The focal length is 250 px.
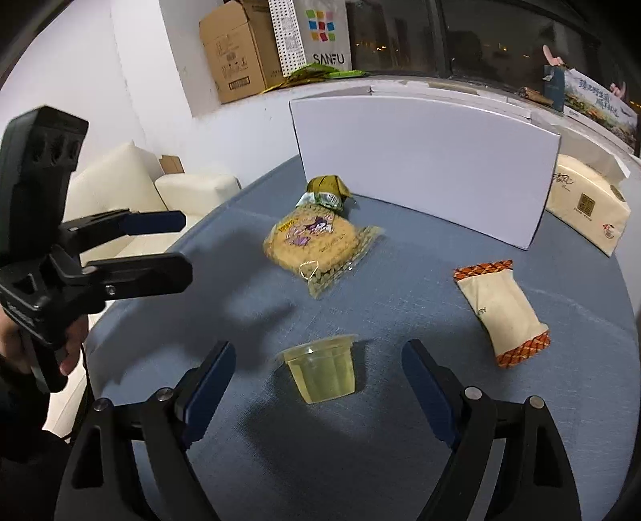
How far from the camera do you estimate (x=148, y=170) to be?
101.2cm

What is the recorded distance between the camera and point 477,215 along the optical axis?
19.3cm

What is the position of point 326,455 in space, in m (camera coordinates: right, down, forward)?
(0.006, 0.097, 0.109)

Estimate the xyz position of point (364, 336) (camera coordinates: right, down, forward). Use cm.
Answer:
(3.2, 3.9, 15.6)

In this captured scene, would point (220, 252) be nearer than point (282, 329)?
No

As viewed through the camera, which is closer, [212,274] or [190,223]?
[212,274]

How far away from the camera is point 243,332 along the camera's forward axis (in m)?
0.175

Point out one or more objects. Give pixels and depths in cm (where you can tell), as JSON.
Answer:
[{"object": "white cardboard box", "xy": [424, 160], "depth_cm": 19.3}, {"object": "crumpled green foil packet", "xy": [327, 188], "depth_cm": 23.7}, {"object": "small clear jelly cup", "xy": [322, 370]}]

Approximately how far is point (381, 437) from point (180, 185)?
107.5 cm

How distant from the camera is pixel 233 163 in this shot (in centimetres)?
72.5

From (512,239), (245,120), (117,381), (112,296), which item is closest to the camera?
(112,296)

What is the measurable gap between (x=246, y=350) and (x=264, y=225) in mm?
150

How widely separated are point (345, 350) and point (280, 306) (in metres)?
0.073

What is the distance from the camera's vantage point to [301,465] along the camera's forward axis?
0.350ft

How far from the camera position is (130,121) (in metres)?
0.813

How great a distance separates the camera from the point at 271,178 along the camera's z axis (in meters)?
0.361

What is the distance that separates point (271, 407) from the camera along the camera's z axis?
134mm

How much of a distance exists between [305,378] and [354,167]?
0.223 metres
